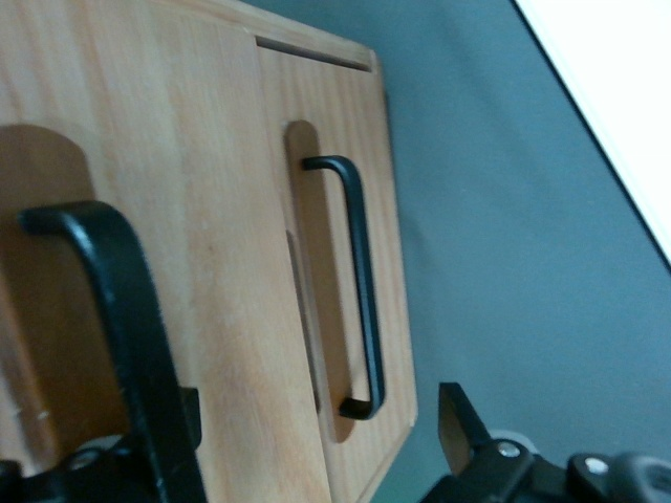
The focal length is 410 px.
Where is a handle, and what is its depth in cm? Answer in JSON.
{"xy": [99, 233], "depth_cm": 8.7}
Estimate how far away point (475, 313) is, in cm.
34.6
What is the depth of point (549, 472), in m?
0.094
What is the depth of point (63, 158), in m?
0.127
